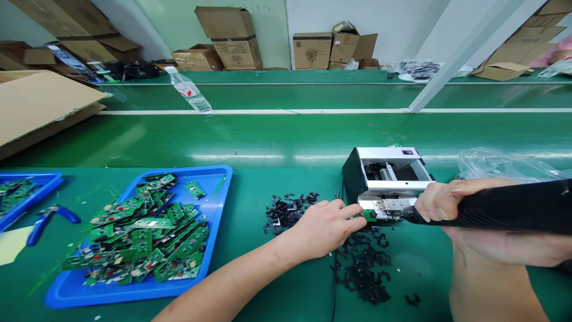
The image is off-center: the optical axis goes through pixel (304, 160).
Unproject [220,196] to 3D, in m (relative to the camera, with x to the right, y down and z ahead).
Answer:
(-0.213, 0.122, 0.356)

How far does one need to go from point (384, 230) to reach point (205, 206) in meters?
0.46

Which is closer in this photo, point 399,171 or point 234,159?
point 399,171

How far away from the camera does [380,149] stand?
0.30 meters

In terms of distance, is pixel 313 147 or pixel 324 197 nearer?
pixel 324 197

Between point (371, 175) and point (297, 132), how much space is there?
0.35m

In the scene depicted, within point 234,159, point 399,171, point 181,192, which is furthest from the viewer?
point 234,159

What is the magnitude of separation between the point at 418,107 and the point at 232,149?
84.1 centimetres

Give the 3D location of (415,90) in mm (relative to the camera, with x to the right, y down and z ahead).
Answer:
(768, -652, 977)

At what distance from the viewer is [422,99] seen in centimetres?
59.1

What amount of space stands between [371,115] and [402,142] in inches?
9.41

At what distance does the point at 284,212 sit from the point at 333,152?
29.7cm

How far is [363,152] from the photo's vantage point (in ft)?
0.97

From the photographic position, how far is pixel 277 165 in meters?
0.46

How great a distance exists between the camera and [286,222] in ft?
1.09

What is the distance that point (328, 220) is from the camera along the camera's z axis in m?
0.21

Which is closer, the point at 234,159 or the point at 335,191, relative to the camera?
the point at 335,191

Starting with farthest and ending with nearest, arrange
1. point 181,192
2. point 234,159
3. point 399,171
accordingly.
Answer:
1. point 234,159
2. point 181,192
3. point 399,171

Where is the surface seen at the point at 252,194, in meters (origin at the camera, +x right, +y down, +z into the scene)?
(-0.150, 0.127, 0.398)

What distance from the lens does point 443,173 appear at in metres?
0.43

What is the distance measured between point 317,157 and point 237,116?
19.86 inches

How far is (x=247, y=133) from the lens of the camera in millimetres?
577

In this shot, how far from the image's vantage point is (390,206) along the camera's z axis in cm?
26.6
